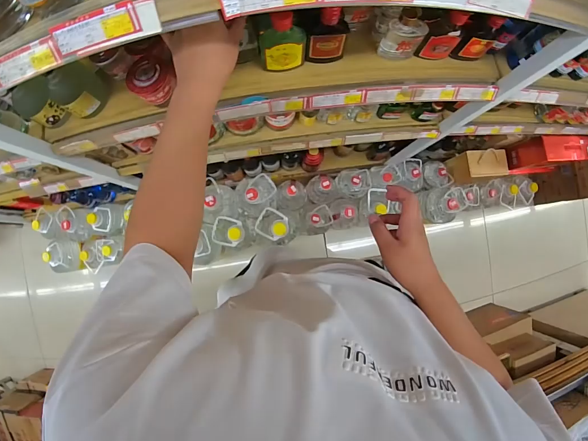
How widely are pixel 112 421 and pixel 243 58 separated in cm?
55.6

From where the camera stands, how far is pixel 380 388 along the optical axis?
0.23 meters

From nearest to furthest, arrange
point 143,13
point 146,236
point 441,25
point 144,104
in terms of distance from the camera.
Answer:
point 143,13 → point 146,236 → point 441,25 → point 144,104

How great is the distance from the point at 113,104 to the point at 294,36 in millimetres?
340

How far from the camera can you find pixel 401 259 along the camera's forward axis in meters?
0.42

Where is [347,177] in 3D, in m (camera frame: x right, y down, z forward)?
(0.206, -0.168, 1.331)

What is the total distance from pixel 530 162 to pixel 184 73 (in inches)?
52.72

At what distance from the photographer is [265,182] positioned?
129.5 centimetres

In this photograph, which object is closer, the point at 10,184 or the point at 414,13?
the point at 414,13

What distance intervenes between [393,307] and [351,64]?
406 millimetres

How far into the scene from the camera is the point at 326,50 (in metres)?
0.50

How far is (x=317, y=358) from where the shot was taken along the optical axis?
0.24 metres

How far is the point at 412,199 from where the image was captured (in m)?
0.45

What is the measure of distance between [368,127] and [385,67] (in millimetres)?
313

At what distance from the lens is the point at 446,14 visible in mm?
433

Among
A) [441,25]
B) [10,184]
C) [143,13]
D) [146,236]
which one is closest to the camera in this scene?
[143,13]

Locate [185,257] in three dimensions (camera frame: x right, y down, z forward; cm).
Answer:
(-13.5, 4.5, 41.9)

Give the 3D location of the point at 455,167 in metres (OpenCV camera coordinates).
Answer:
(0.644, -0.212, 1.275)

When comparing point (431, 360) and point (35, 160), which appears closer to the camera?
point (431, 360)

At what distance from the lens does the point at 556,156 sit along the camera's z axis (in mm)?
1006

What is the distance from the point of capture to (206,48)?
0.35m

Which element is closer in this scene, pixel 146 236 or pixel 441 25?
pixel 146 236

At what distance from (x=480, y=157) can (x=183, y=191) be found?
120.0 cm
